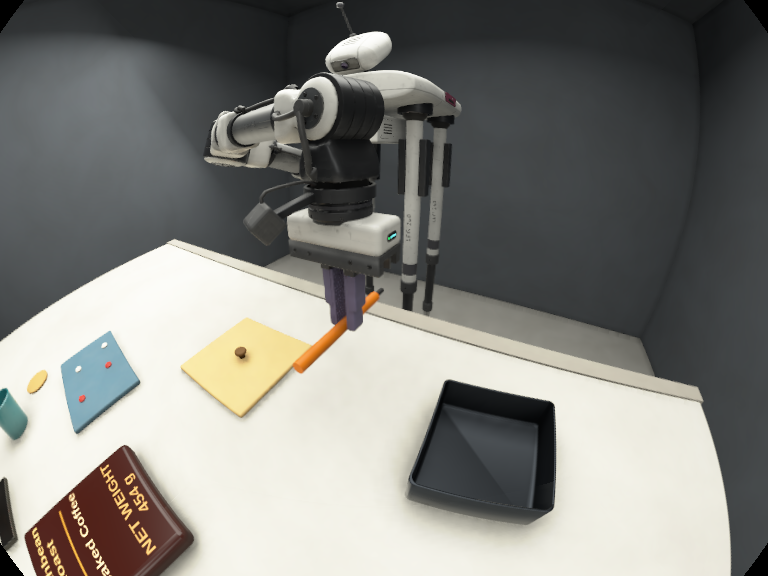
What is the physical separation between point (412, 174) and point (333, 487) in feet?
2.472

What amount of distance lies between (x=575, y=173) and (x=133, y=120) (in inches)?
107.03

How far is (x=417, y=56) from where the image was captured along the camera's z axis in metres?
1.400

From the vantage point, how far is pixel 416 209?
31.51 inches

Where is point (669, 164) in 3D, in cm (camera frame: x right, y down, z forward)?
(175.7, -76.0, 92.7)

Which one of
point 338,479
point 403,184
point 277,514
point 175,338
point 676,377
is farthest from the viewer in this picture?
point 676,377

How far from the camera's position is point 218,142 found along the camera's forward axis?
0.321 metres

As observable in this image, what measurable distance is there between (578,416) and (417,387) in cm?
23.9

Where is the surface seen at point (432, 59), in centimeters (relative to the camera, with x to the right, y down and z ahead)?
(31.9, -150.1, 137.3)

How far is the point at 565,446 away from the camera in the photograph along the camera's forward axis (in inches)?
10.04

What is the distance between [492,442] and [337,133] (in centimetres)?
35.6

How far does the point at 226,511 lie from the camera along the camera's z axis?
18.6 centimetres

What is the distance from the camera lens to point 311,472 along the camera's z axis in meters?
0.245

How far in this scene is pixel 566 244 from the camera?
1526mm

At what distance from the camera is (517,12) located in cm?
96.0

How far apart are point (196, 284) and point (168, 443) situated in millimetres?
467

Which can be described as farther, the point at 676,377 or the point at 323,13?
the point at 323,13

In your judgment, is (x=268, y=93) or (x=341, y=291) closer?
(x=341, y=291)

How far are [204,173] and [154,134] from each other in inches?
19.72

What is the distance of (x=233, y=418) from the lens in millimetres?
294

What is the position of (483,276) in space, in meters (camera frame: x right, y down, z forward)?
(0.717, -0.083, 1.915)

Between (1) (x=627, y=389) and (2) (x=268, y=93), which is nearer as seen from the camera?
(1) (x=627, y=389)

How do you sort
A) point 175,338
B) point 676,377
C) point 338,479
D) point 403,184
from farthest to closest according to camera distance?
point 676,377
point 403,184
point 175,338
point 338,479
